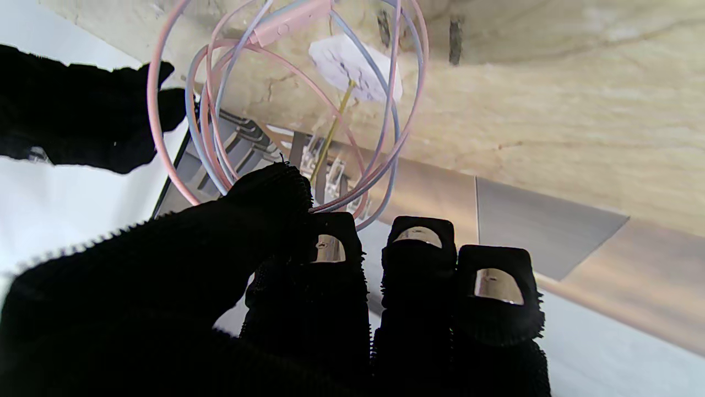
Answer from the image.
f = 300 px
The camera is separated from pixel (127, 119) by 247 mm.
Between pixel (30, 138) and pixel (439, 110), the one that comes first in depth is pixel (30, 138).
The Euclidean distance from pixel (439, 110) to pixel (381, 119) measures 115 mm.
